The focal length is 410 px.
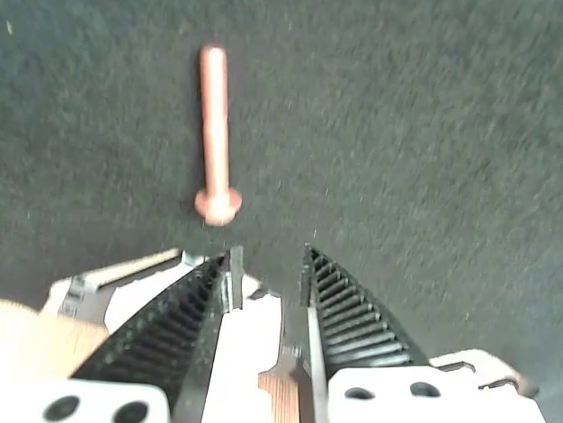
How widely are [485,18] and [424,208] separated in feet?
0.27

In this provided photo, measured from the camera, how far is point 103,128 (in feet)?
0.55

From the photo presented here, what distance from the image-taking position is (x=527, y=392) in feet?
0.93

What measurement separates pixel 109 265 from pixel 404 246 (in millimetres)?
155

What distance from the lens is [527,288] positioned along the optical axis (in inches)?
8.50

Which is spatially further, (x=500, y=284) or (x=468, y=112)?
(x=500, y=284)

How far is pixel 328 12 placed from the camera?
0.14m

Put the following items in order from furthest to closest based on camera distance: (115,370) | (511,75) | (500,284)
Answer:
(500,284) > (511,75) > (115,370)

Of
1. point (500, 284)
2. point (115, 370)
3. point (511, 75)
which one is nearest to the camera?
point (115, 370)

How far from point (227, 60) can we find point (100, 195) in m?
0.09

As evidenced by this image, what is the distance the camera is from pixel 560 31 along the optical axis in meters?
0.14

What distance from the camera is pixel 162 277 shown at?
22.6 centimetres

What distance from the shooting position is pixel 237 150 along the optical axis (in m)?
0.17

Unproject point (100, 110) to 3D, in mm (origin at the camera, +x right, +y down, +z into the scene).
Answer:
(-73, -41, 163)

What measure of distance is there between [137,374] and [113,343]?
0.01 metres

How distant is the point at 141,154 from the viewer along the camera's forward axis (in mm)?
175

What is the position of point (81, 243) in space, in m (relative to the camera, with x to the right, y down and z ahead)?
(-0.104, 0.017, 0.212)

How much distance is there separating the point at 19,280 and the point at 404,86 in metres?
0.23

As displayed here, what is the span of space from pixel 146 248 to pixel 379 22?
0.15 meters

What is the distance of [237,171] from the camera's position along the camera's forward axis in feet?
0.58

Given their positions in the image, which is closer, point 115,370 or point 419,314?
point 115,370

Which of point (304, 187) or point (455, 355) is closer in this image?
point (304, 187)

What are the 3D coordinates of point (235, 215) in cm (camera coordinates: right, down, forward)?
(-2.2, 0.2, 19.4)
